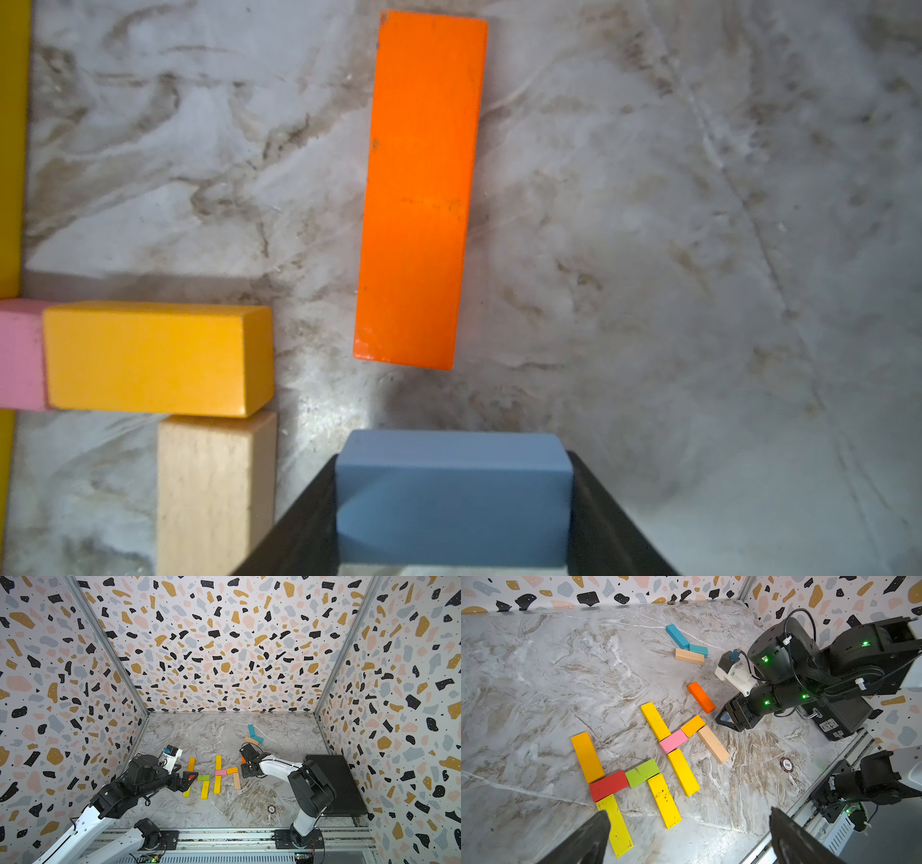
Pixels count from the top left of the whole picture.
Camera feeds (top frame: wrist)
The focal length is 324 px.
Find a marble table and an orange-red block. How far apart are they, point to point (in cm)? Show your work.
Marble table: at (698, 249), depth ≈ 10.1 cm
Orange-red block: at (419, 190), depth ≈ 8.8 cm
Gap in the image plane ≈ 8.7 cm
Depth gap = 10.1 − 8.8 = 1.3 cm
Total distance = √(gap in the image plane² + depth gap²) = √(8.7² + 1.3²) = 8.8 cm
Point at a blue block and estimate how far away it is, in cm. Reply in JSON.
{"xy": [453, 493], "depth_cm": 8.1}
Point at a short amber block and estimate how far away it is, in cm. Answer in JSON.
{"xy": [150, 359], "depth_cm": 9.4}
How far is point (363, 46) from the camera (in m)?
0.099
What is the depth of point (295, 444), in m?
0.110
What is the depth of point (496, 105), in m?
0.099
